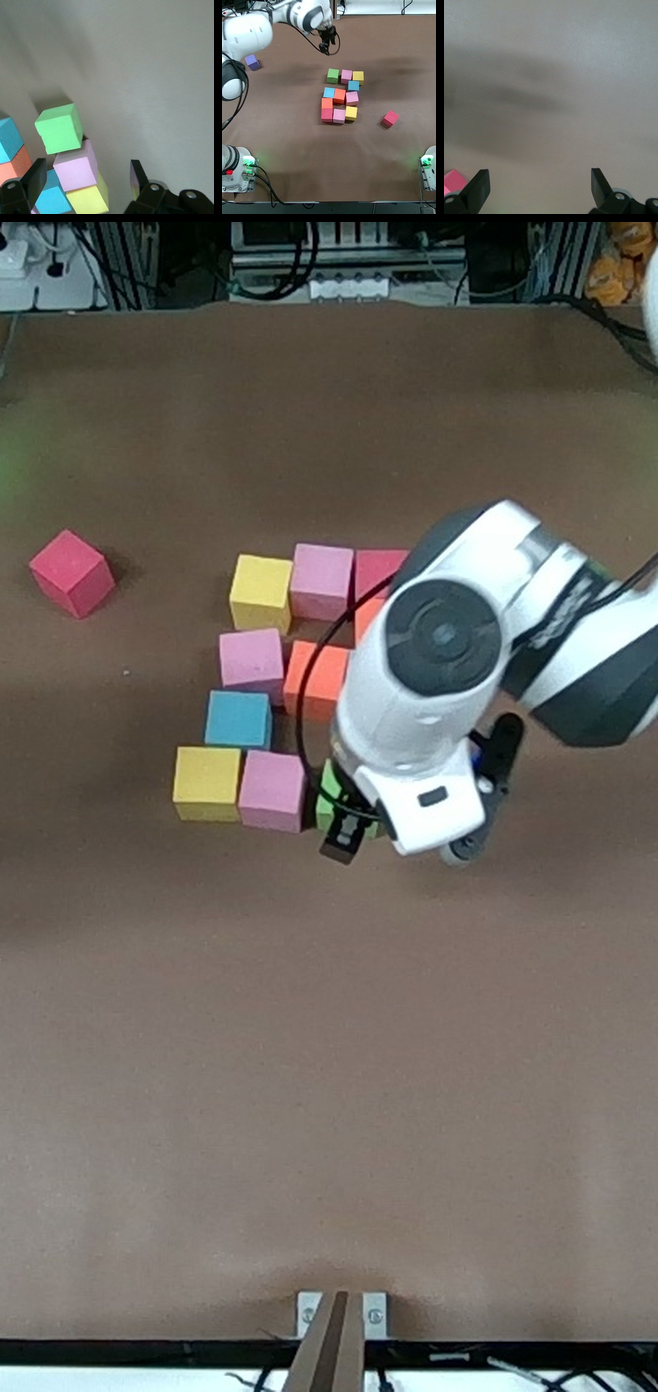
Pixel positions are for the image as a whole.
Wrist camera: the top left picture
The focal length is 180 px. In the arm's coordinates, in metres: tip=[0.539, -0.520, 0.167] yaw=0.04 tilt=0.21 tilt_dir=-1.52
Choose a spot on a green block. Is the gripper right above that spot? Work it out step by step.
Green block: pixel (60, 128)
Spot straight below the gripper: (93, 108)
Error right in the image: about -0.049 m
Error up in the image: about -0.010 m
Image right, in the arm's axes = (cos(yaw), sin(yaw)) = (cos(0.04), sin(0.04)) = (0.999, 0.040)
Image up, in the arm's axes = (-sin(yaw), cos(yaw)) = (-0.040, 0.999)
Move = error right * image right + error up * image up = -0.049 * (0.999, 0.040) + (-0.010) * (-0.040, 0.999) = (-0.049, -0.012) m
Target = tip + move = (0.539, -0.520) + (-0.049, -0.012) = (0.490, -0.532) m
Length of the move = sqrt((-0.049)^2 + (-0.012)^2) = 0.050 m
Lined up (within 0.02 m)? 0.050 >= 0.02, so no
